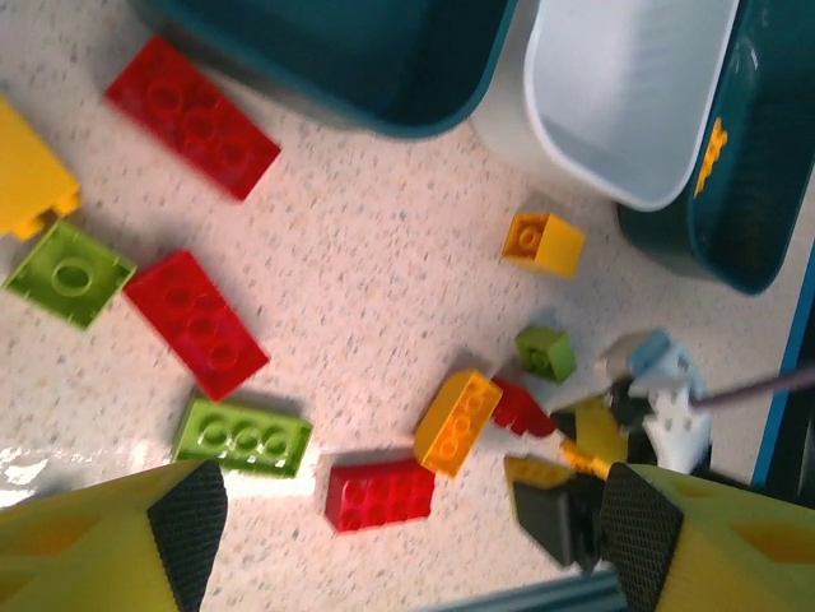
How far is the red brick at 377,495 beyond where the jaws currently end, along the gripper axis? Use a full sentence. The gripper's remaining advance to be level with the red brick at 377,495 is 135 mm.
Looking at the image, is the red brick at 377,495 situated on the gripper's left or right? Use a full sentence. To bring the tool in line with the red brick at 377,495, nudge it left.
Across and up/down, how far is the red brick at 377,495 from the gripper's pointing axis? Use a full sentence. The alignment correction needed for the red brick at 377,495 in the gripper's frame is 21 mm left and 152 mm down.
